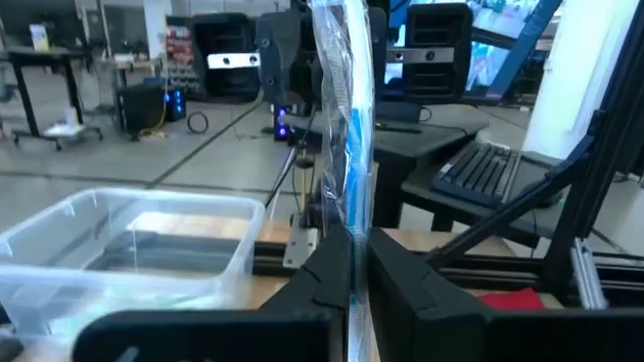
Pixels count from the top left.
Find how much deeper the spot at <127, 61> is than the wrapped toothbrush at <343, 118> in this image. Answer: about 146.0 in
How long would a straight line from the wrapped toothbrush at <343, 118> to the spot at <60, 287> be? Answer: about 13.5 in
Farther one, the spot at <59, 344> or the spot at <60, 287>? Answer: the spot at <59, 344>
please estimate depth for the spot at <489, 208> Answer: about 26.2 in
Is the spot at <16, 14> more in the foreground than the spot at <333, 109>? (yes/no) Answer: no
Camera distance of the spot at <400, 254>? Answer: about 3.3 in
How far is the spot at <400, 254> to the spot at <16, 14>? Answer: about 166.0 in
